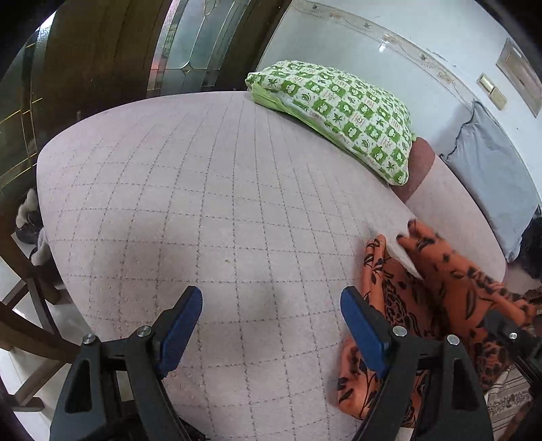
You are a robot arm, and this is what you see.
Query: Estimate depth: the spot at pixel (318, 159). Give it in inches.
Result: ~15.2in
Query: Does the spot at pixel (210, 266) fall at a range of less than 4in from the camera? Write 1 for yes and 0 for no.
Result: 0
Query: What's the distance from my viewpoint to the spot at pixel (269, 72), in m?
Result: ~0.423m
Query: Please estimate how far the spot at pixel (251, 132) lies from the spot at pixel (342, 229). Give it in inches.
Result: ~8.8in
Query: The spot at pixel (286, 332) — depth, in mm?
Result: ~151mm
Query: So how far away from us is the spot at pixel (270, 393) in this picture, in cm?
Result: ~11.4cm
